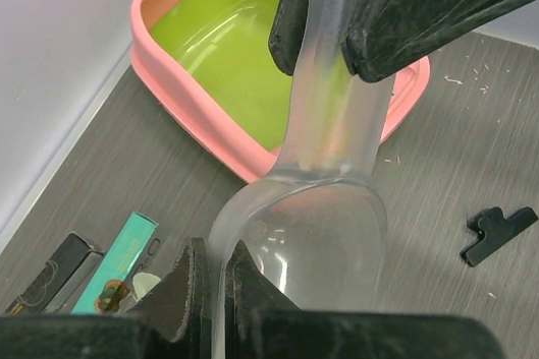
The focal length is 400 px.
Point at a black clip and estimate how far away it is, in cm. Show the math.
Pixel: (494, 230)
Endpoints: (481, 211), (504, 243)
Size in pixels = √((504 - 481)² + (243 - 211)²) = 39 px
Physical size ≈ 4.6 cm
Depth = focal length · physical size / size in pixels = 400 · 4.6 / 39 = 47.2 cm
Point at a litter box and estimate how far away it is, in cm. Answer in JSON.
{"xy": [202, 22], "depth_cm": 63.5}
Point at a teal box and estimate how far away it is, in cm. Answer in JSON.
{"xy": [132, 240], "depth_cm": 50.9}
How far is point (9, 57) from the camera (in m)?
0.522
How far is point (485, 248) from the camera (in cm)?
46.9
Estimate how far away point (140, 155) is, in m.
0.605
